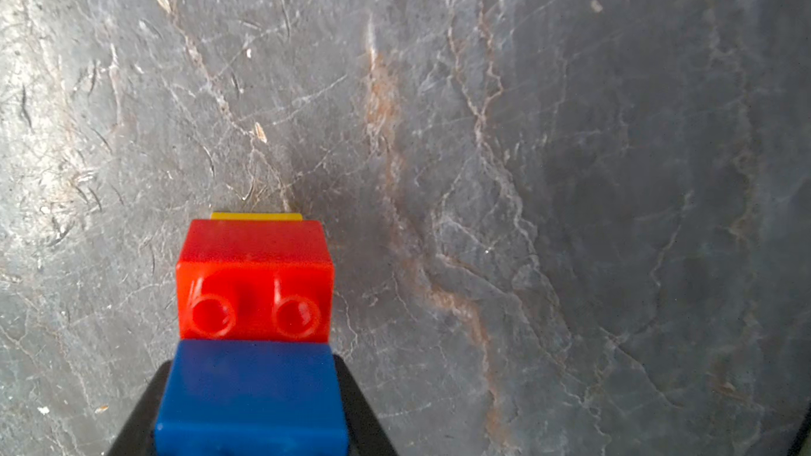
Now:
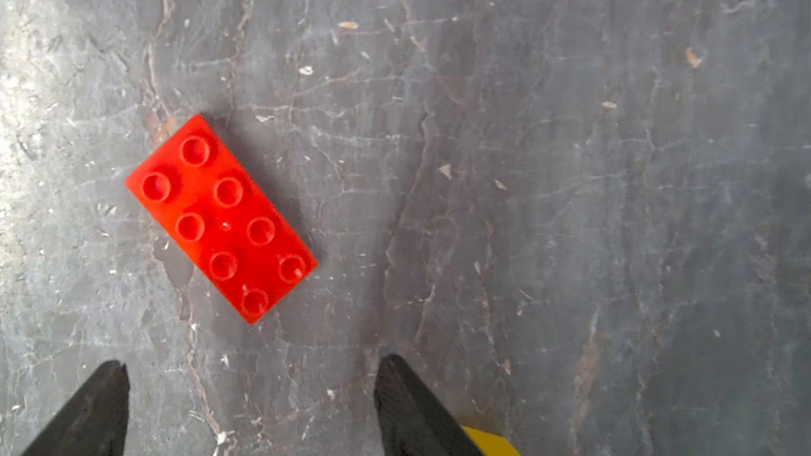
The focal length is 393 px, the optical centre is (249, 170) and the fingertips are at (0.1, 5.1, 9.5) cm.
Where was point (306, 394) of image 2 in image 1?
[18, 216]
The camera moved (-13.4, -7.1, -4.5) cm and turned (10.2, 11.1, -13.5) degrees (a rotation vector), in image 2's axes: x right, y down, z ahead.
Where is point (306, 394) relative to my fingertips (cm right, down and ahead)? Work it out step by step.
Match in image 1: (18, 216)
Lens distortion: small
Without the rotation = (18, 216) rotated by (-10.2, -11.1, 13.5) degrees = (-122, 225)
Disparity in x = -122 − 306 = -428 px
Pixels from centre = -122 − 249 = -371 px
Depth = (focal length × move right − pixels from centre × move ahead) ÷ disparity = (393 × (-13.4) − (-371) × (-4.5)) ÷ (-428) = (-5266.2 − 1669.5) ÷ (-428) = -6935.7 ÷ (-428) = 16.2 cm
Right of the camera ≈ 2.4 cm
Down from the camera ≈ 8.6 cm
From the fingertips = (right, down, depth) − fingertips = (2.4, 8.6, 16.2) − (0.1, 5.1, 9.5) = (2.3, 3.5, 6.7) cm
Between the fingers? no
